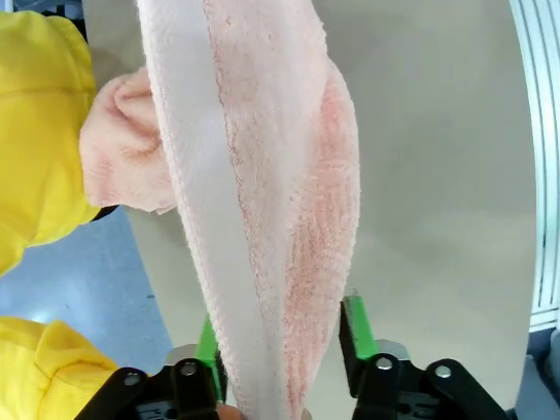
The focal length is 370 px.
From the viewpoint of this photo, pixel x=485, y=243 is 462 millimetres away.
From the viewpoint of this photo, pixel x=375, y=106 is 442 millimetres away.
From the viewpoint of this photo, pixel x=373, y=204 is 477 millimetres away.
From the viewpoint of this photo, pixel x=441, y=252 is 478 millimetres away.
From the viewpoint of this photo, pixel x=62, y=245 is 1697 millimetres away.
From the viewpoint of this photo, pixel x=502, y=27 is 376 millimetres away.
